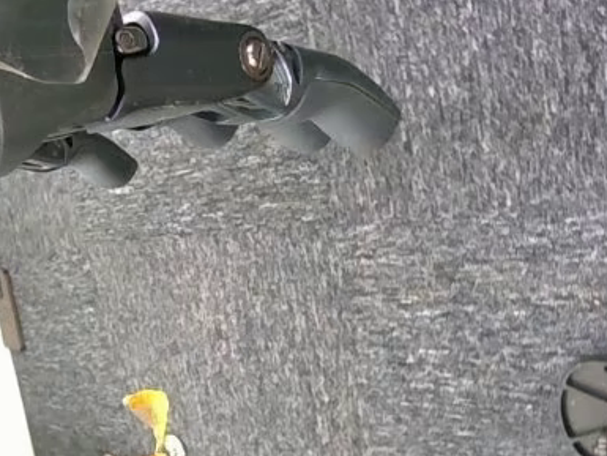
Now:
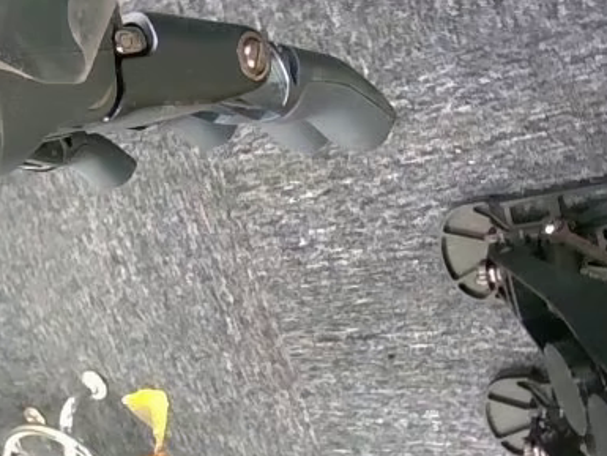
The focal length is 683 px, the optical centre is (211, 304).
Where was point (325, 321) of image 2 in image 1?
[420, 444]
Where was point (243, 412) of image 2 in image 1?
out of view
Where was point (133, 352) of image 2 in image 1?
[218, 427]
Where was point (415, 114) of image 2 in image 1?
[555, 255]
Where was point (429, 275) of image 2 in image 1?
[542, 424]
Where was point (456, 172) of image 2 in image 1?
[591, 324]
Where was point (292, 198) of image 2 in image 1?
[408, 312]
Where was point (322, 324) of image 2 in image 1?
[416, 447]
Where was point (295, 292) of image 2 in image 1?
[393, 408]
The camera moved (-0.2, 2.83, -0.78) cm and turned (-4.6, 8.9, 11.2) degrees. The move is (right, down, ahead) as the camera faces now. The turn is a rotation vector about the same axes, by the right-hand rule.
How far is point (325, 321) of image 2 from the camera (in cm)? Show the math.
In image 1: (420, 444)
Lens distortion: small
Without the rotation = (420, 444) rotated by (4.6, -8.9, -11.2) degrees = (324, 353)
Parallax in y = 353 - 321 = 32 px
Pixels from centre = 353 - 304 = 49 px
Depth = (focal length × move down - pixels from centre × move ahead) / parallax = (683 × 2.83 - 49 × (-0.78)) / 32 = (1932.89 - (-38.22)) / 32 = 1971.11 / 32 = 61.6 cm
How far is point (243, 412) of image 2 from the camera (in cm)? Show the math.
In image 1: out of view, so can't triangulate
Depth ≈ 71.1 cm
